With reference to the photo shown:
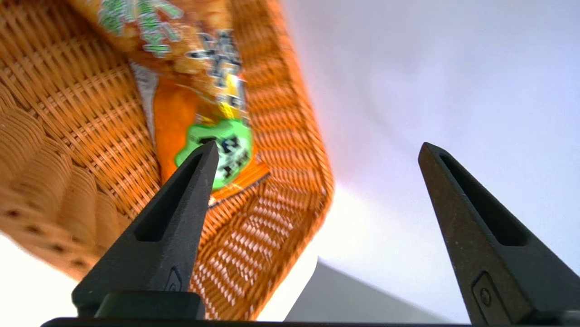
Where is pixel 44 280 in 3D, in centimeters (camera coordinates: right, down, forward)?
(-17.2, 7.9, 20.2)

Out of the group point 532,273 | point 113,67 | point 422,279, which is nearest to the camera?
point 532,273

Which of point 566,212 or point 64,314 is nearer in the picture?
point 64,314

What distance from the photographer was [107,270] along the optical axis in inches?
2.52

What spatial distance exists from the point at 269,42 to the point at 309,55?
37 mm

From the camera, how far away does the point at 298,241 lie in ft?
0.931

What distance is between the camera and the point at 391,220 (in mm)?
337

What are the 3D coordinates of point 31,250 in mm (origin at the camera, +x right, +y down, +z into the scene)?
(-112, 36, 124)

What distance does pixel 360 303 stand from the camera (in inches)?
20.03

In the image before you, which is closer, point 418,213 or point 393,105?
point 393,105

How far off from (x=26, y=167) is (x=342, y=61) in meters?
0.212

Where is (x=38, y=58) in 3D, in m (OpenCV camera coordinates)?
(-0.149, -0.063, 0.171)

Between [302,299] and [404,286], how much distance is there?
211 mm

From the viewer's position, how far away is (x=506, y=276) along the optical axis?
0.066 m

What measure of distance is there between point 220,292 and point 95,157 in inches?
5.86

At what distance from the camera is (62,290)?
21.1 cm

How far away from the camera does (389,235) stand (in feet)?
1.174

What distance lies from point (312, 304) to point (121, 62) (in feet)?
1.685

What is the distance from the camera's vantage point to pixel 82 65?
188 millimetres

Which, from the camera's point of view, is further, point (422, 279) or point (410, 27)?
point (422, 279)

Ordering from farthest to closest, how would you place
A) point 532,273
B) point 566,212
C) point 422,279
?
point 422,279 > point 566,212 > point 532,273

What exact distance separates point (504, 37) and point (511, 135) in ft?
0.265

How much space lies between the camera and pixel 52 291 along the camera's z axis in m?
0.206
